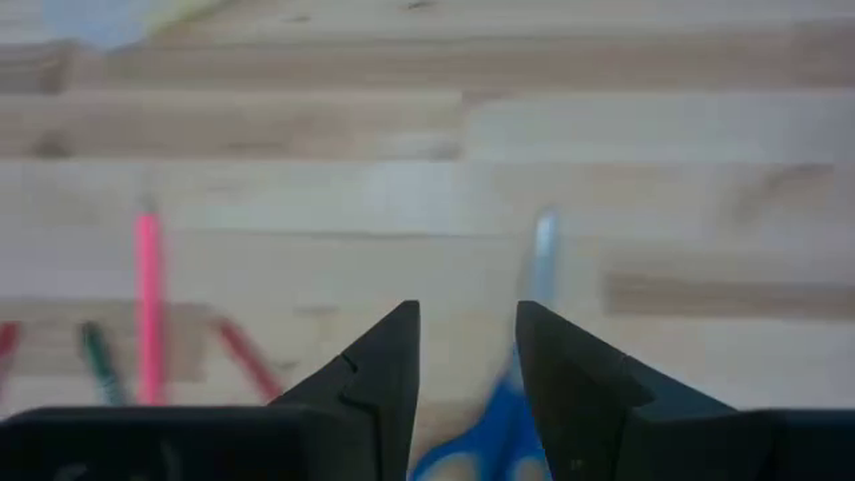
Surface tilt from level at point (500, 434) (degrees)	4
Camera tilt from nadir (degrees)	9
